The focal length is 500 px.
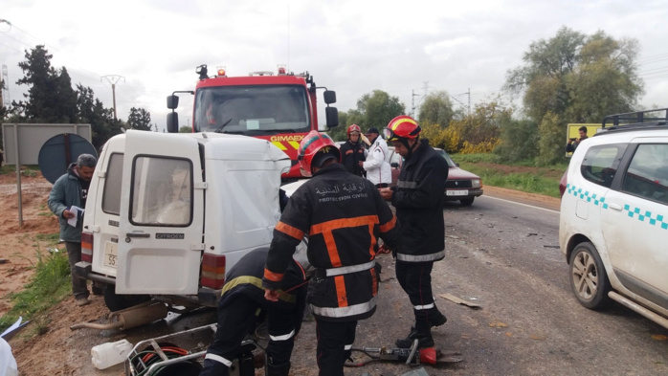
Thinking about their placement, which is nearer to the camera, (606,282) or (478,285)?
(606,282)

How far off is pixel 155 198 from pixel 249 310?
1.73 meters

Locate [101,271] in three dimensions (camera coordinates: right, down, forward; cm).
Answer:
(-218, 78, 469)

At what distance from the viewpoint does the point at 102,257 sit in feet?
15.4

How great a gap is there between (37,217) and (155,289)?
12920 millimetres

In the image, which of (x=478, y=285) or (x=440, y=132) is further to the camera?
(x=440, y=132)

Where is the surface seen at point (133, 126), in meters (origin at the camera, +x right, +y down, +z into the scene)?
(-21.16, -6.47, 52.59)

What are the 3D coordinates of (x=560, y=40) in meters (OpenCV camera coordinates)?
(13.56, -8.83, 29.86)

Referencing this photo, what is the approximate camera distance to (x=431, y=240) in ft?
13.3

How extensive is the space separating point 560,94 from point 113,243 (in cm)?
2834

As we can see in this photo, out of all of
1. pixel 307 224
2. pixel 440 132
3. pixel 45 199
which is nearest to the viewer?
pixel 307 224

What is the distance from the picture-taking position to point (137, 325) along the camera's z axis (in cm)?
498

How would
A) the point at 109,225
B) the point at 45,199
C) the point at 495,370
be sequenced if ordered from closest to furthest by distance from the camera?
the point at 495,370
the point at 109,225
the point at 45,199

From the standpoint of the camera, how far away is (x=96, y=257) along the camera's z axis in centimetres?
475

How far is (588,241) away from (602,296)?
584mm

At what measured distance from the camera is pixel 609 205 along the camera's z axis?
468 cm

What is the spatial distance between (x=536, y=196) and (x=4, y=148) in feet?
46.3

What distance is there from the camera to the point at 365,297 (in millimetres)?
3113

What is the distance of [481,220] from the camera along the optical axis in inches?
419

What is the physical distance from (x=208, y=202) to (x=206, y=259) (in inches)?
19.4

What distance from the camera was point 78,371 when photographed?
4.32 meters

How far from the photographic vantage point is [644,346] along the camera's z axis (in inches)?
168

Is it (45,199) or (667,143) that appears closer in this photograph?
(667,143)
